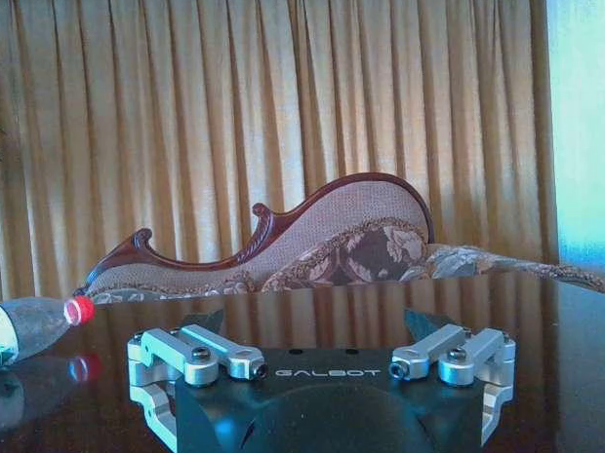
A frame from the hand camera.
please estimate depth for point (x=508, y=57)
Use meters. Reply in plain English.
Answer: The distance from the camera to point (x=508, y=57) is 2.391 m.
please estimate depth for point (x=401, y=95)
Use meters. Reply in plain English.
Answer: The distance from the camera to point (x=401, y=95) is 2.377 m.
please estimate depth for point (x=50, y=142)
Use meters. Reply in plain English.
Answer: The distance from the camera to point (x=50, y=142) is 2.262 m.
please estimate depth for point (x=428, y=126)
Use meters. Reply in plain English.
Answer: The distance from the camera to point (x=428, y=126) is 2.387 m.
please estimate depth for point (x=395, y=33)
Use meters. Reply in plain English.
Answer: The distance from the camera to point (x=395, y=33) is 2.356 m.
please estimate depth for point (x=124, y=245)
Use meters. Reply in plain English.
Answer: The distance from the camera to point (x=124, y=245) is 1.777 m.
